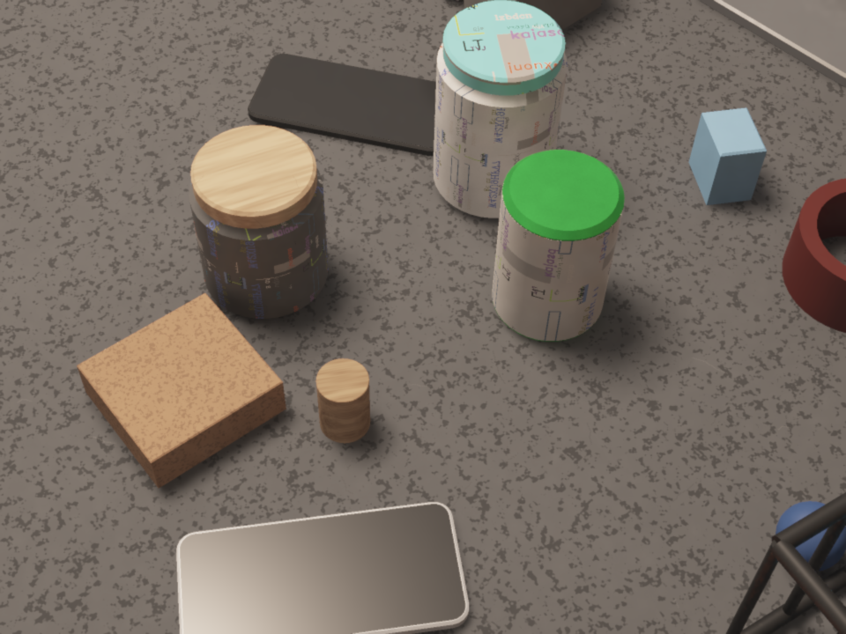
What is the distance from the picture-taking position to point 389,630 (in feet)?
2.342

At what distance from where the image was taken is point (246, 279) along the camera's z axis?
0.812m

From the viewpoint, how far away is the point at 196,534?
2.449 ft

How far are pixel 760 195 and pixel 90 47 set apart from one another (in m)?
0.525

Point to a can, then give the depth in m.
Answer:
[555,244], 0.762 m

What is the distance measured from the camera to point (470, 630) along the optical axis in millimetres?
723

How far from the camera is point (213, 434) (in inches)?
30.42

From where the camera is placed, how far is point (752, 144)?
2.897 feet

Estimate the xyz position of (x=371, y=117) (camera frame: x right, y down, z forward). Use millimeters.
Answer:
(-38, -148, 955)

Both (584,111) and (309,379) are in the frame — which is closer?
(309,379)

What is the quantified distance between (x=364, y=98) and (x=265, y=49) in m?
0.101

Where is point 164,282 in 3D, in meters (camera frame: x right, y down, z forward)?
(-0.174, -0.023, 0.869)

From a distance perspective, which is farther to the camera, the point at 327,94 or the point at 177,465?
the point at 327,94

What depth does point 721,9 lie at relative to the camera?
1.040 metres

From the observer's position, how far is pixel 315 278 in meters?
0.841

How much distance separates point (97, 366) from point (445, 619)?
0.861ft

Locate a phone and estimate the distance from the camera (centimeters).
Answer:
[325,575], 73.2 centimeters

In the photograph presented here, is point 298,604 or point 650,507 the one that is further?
point 650,507

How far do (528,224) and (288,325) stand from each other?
0.604 feet
